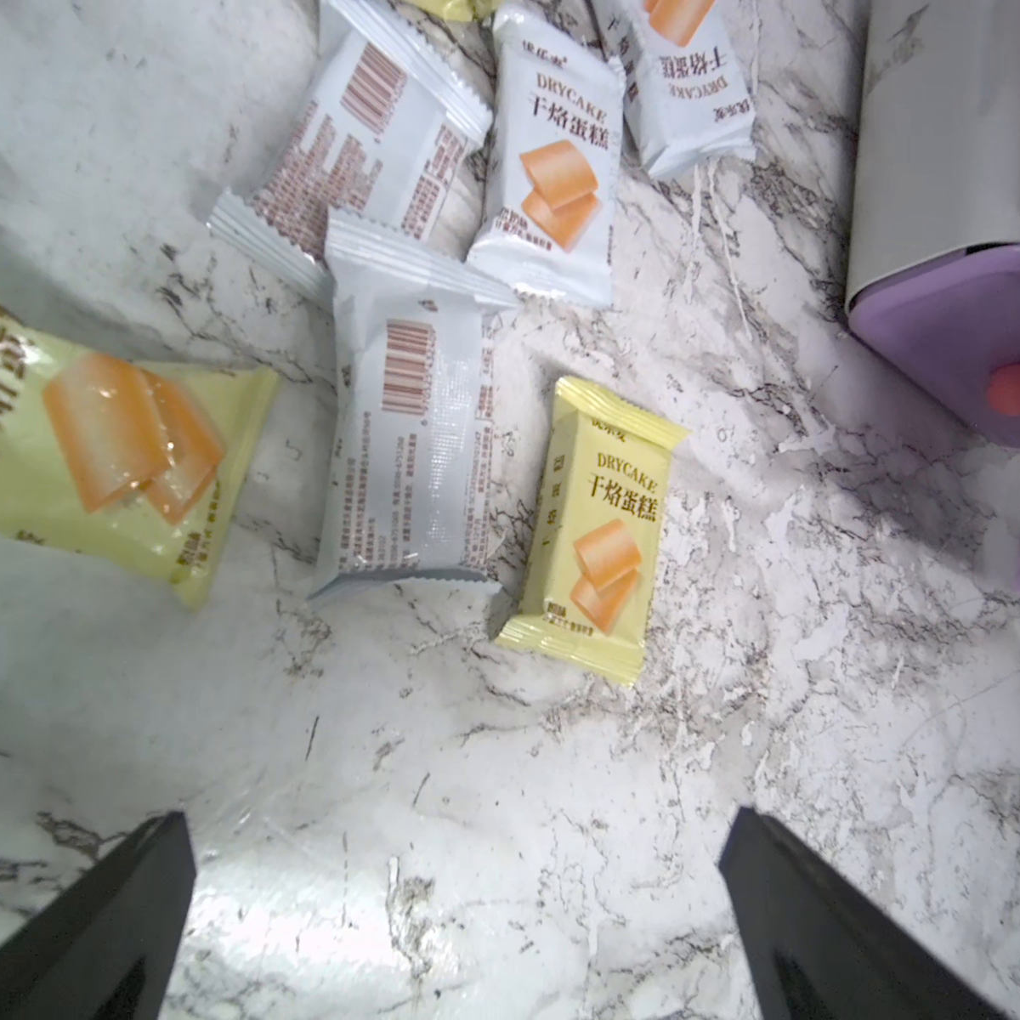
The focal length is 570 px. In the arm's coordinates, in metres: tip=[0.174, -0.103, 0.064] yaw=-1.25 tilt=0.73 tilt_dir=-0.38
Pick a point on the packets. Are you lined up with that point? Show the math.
Packets: pixel (561, 159)
Going straight down, the gripper lands at: (337, 745)
Gap right in the image ≈ 0.064 m
Gap up in the image ≈ 0.159 m
Image right, in the arm's axes = (cos(yaw), sin(yaw)) = (cos(-1.25), sin(-1.25)) = (0.315, -0.949)
Image up, in the arm's axes = (-sin(yaw), cos(yaw)) = (0.949, 0.315)
Move = gap right * image right + gap up * image up = 0.064 * (0.315, -0.949) + 0.159 * (0.949, 0.315) = (0.171, -0.011) m
Goal = tip + move = (0.174, -0.103) + (0.171, -0.011) = (0.345, -0.114) m
Length of the move = sqrt(0.171^2 + (-0.011)^2) = 0.171 m
Lined up (within 0.02 m)? 0.171 >= 0.02, so no
